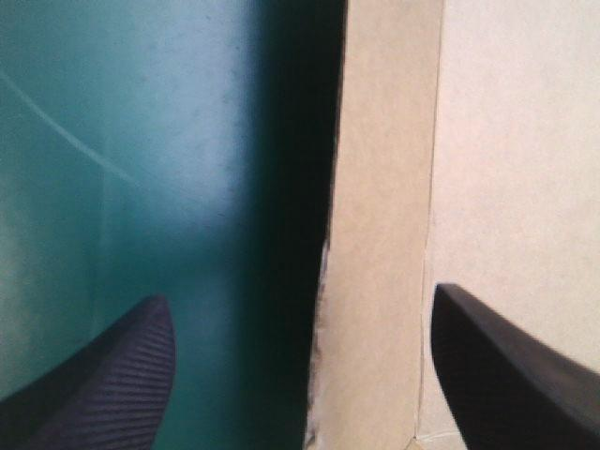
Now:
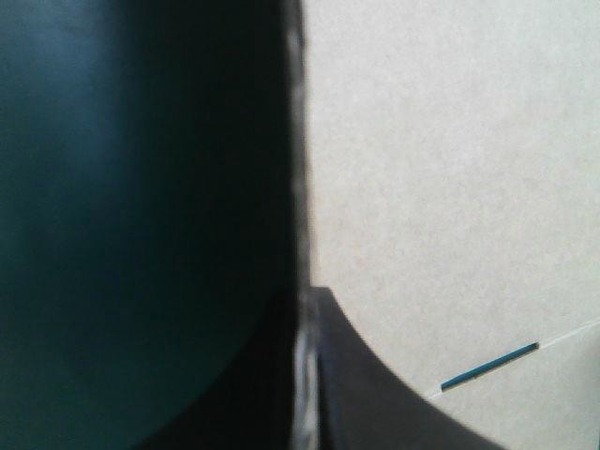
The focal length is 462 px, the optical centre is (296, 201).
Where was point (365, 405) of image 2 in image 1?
on the gripper
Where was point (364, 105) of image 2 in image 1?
[455, 194]
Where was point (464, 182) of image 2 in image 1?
[523, 259]
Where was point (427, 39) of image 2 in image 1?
[501, 156]
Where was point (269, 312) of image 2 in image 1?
on the gripper
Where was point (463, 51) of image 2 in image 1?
[526, 166]
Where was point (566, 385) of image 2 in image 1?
out of view
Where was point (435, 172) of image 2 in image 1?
[502, 248]
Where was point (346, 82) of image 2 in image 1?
[445, 178]
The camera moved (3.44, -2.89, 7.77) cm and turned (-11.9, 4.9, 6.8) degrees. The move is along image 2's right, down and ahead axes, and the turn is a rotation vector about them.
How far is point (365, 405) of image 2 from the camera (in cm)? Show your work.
Match in image 1: it moves with the camera, so can't triangulate
Estimated depth: about 6.8 cm
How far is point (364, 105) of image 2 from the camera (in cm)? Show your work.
Match in image 1: (455, 194)
Lens distortion: small
Corrected for the turn = (455, 194) rotated by (11.9, -4.9, -6.8) degrees = (408, 81)
Parallax in x = 408 - 364 = 44 px
Pixels from centre = 408 - 296 = 112 px
Depth = (focal length * move right - pixels from centre * move ahead) / parallax = (462 * 3.44 - 112 * 7.77) / 44 = (1589.28 - 870.24) / 44 = 719.04 / 44 = 16.3 cm
